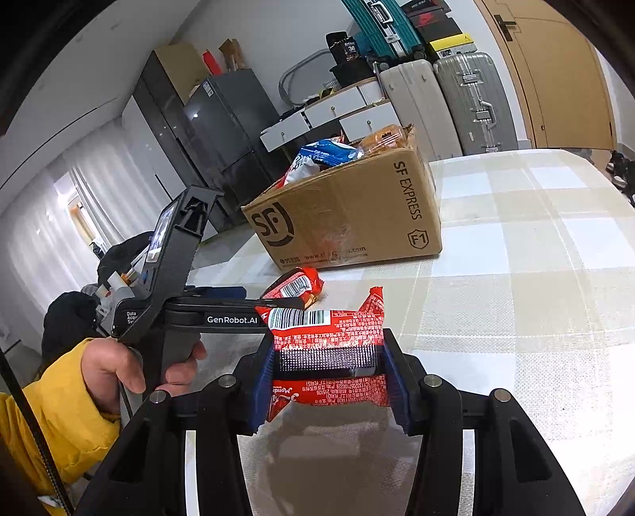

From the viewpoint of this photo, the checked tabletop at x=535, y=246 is 17.2 cm away.
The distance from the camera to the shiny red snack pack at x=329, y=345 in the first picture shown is 10.6 cm.
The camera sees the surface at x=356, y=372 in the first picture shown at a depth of 10.2 cm.
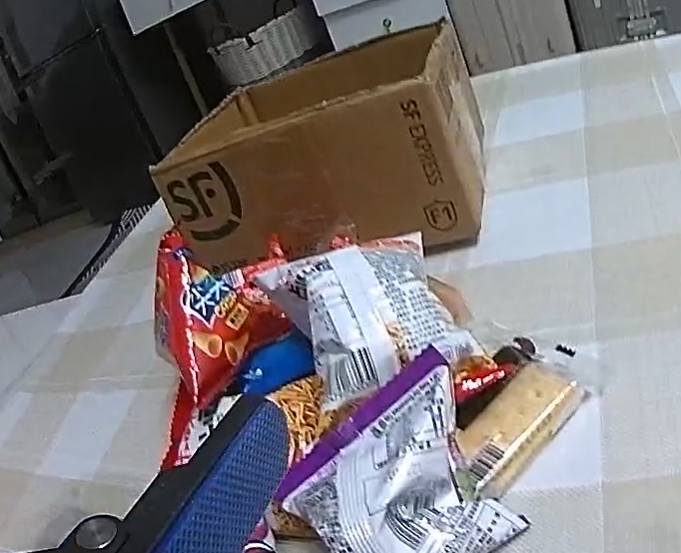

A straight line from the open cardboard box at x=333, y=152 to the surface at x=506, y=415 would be 19.6 cm long.
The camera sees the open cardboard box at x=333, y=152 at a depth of 37.3 cm.
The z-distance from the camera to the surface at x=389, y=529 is 21.1 cm.
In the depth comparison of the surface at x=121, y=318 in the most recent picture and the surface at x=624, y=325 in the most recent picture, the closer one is the surface at x=624, y=325 in the most recent picture.
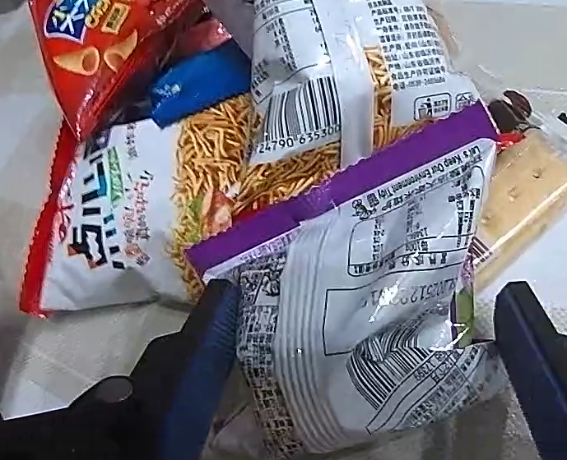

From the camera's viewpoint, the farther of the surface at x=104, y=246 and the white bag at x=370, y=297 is the surface at x=104, y=246.
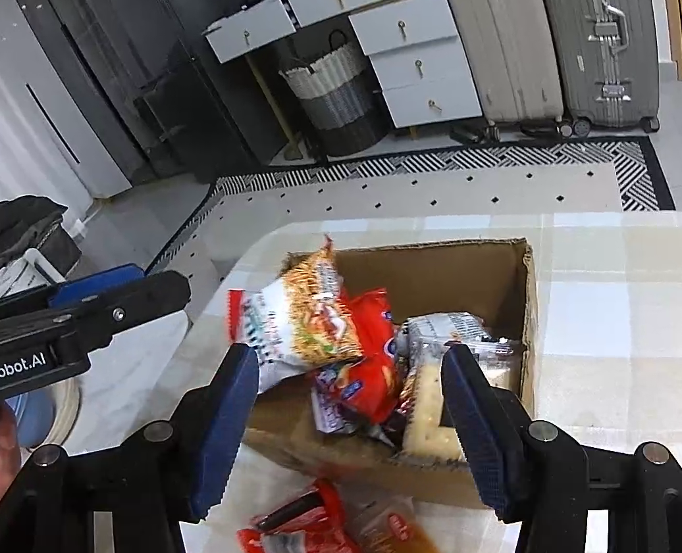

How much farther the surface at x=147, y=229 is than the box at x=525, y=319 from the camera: 209.5 cm.
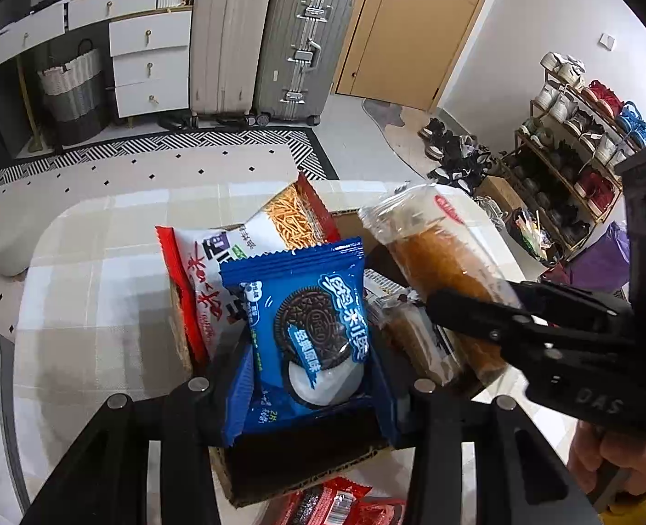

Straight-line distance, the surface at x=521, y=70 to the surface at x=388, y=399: 300.7 cm.
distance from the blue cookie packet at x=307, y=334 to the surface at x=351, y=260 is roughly 3.4 cm
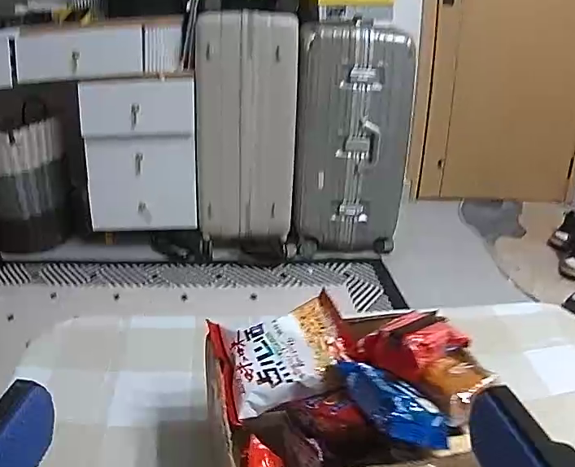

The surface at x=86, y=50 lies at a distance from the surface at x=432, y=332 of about 168.9 cm.
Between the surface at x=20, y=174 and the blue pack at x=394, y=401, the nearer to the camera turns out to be the blue pack at x=394, y=401.
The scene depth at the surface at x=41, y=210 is 190.1 cm.
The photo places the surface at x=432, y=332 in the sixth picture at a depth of 42.2 cm.
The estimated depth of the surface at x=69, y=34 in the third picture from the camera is 17.2 cm.
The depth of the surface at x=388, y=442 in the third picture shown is 13.1 cm.
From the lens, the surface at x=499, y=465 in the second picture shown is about 24.0 cm away.
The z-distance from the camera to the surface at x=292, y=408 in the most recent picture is 40.4 cm.
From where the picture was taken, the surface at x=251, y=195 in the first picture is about 225.9 cm away.
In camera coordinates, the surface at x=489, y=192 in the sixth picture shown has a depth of 300.5 cm.
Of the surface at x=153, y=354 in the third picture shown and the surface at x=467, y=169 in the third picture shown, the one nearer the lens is the surface at x=153, y=354 in the third picture shown.
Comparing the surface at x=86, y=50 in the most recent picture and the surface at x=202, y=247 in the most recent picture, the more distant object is the surface at x=202, y=247 in the most recent picture.
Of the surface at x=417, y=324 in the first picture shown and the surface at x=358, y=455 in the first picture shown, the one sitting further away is the surface at x=417, y=324 in the first picture shown.
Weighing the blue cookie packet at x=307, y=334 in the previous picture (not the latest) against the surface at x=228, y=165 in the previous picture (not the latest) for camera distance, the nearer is the blue cookie packet at x=307, y=334 in the previous picture (not the latest).
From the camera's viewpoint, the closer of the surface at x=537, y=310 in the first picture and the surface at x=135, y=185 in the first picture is the surface at x=537, y=310 in the first picture.
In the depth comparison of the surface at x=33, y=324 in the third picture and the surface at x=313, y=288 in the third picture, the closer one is the surface at x=313, y=288 in the third picture.
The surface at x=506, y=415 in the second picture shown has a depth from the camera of 25.5 cm.
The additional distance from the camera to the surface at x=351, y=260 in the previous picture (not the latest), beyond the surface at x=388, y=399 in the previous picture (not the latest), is 3.7 cm.
